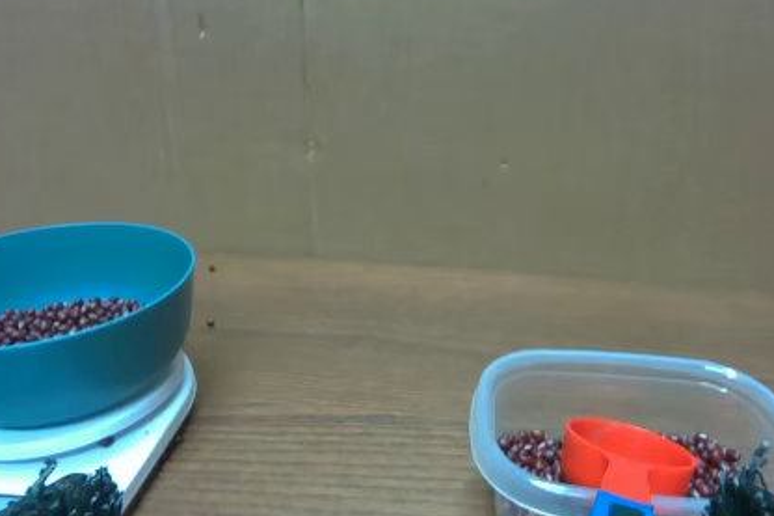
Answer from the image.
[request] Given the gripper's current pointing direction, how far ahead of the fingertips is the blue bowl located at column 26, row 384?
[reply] 174mm.
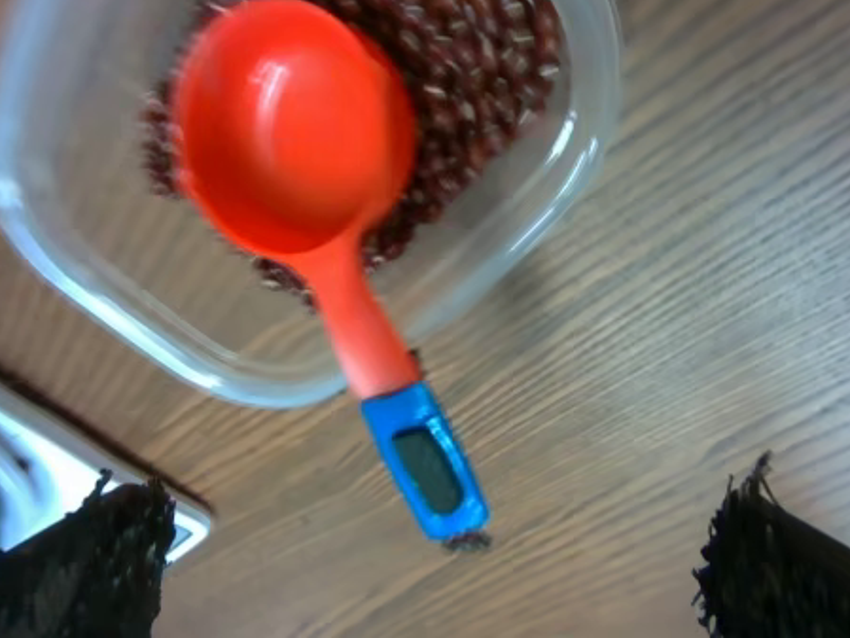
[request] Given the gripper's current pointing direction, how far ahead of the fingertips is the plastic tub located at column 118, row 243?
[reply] 174mm.
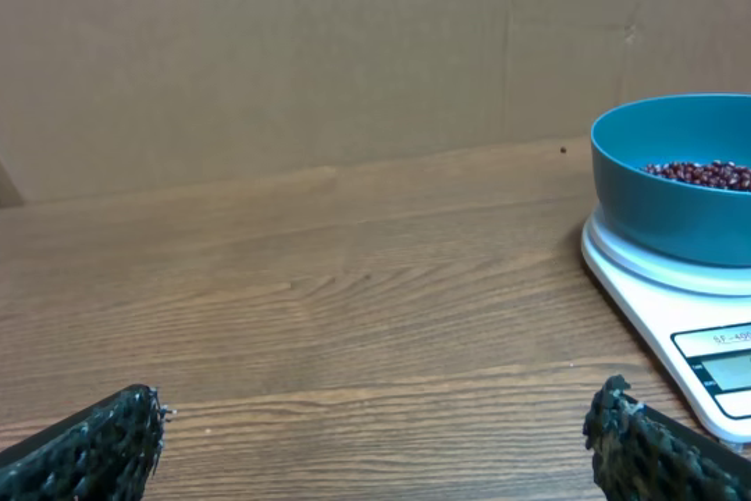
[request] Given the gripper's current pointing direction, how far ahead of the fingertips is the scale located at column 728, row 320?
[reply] 153mm.
